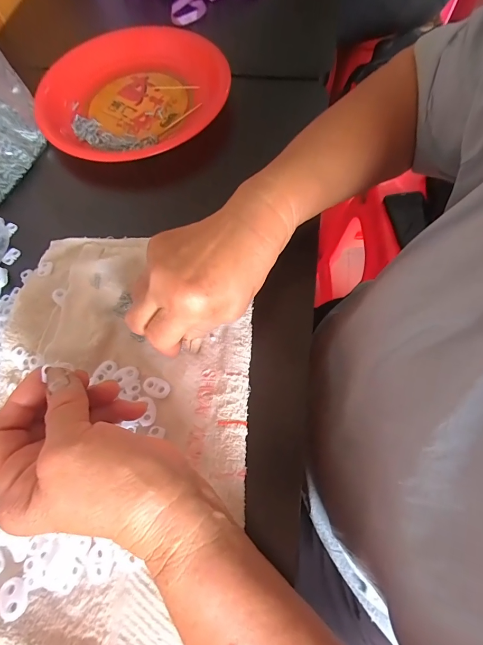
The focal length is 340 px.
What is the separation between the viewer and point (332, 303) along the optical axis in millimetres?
521

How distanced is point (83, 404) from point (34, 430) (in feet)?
0.132

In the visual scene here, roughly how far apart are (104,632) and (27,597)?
0.178ft

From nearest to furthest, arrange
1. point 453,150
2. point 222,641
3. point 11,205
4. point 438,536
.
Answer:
point 222,641, point 438,536, point 453,150, point 11,205

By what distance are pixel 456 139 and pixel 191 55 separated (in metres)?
0.346

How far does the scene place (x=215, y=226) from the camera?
9.25 inches

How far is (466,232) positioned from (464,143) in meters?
0.078

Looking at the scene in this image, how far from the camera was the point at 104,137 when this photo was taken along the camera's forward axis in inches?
15.85

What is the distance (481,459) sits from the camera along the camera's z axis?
0.566 ft

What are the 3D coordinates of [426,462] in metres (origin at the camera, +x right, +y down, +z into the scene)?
(0.105, 0.080, 0.193)

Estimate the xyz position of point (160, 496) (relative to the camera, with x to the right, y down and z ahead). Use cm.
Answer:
(-4.0, 8.6, 16.8)

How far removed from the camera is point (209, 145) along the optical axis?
1.336ft

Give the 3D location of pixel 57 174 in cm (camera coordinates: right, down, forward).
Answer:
(-21.8, -17.4, 40.4)

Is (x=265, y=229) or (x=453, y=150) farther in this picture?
(x=453, y=150)

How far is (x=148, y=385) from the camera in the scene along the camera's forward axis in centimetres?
27.3

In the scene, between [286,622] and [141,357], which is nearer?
[286,622]

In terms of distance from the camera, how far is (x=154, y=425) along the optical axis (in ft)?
0.867

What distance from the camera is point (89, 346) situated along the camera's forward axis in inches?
11.10

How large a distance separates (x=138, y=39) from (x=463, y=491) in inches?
22.85

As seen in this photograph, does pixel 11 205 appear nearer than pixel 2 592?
No

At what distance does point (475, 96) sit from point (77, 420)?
1.021 feet

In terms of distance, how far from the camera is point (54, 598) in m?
0.221

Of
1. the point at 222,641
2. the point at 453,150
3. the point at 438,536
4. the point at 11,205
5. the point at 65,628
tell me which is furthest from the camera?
the point at 11,205
